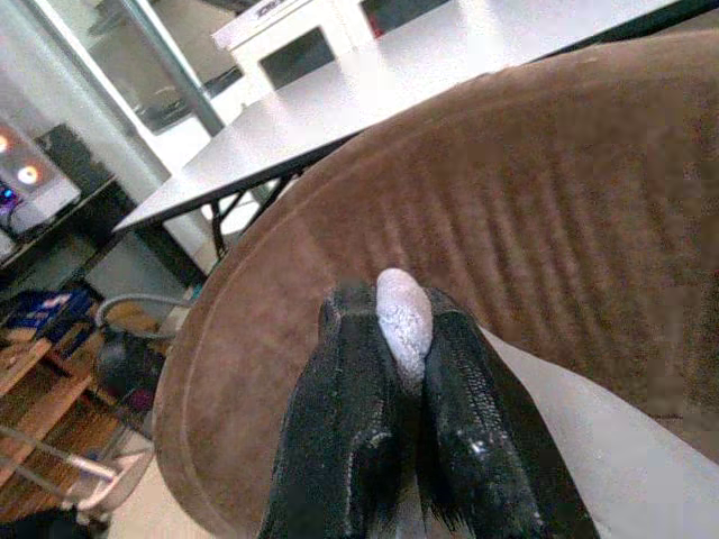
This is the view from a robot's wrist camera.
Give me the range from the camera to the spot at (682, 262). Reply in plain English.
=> The spot at (682, 262) has a depth from the camera of 40.3 centimeters.
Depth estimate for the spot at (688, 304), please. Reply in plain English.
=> Judging by eye, the spot at (688, 304) is 41.3 centimeters from the camera.
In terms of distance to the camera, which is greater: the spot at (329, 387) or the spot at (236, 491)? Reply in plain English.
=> Measured from the camera, the farther of the spot at (329, 387) and the spot at (236, 491) is the spot at (236, 491).
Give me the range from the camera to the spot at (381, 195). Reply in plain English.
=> The spot at (381, 195) sits 55.0 centimeters from the camera.
